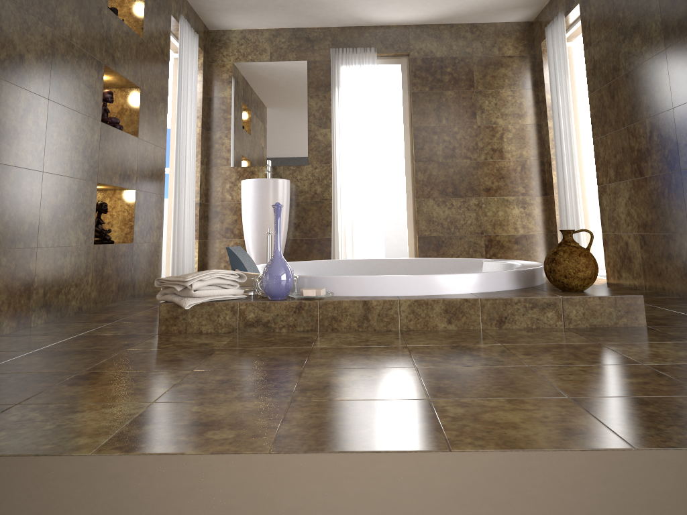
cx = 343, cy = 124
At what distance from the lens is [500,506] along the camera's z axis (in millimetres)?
847

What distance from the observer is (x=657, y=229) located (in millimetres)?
3554

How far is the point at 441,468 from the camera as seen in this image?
0.99 meters

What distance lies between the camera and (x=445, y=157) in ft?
18.8

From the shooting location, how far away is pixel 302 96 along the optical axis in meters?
5.86

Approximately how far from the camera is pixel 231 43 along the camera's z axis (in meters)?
6.00

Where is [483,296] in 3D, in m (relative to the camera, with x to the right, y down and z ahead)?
(0.59, 0.73, 2.46)

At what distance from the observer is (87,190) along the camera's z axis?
10.6ft

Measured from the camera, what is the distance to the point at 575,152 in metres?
4.79

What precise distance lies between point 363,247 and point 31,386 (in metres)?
4.10

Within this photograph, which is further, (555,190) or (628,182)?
(555,190)

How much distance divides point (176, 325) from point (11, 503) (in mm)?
1550

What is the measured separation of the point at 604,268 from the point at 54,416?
193 inches

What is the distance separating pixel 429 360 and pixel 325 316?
678mm

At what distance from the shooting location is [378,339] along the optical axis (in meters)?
2.18

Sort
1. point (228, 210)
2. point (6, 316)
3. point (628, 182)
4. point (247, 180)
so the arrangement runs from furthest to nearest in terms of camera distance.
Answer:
point (228, 210) > point (247, 180) > point (628, 182) > point (6, 316)

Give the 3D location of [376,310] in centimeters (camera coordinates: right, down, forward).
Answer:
(14, 77, 240)

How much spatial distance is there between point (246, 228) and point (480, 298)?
10.6 ft

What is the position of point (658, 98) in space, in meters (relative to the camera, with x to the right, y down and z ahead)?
(1.91, -0.16, 3.51)

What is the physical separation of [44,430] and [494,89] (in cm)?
518

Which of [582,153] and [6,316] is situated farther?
[582,153]

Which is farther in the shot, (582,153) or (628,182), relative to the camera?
(582,153)

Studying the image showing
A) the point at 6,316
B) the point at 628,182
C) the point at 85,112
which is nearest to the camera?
the point at 6,316
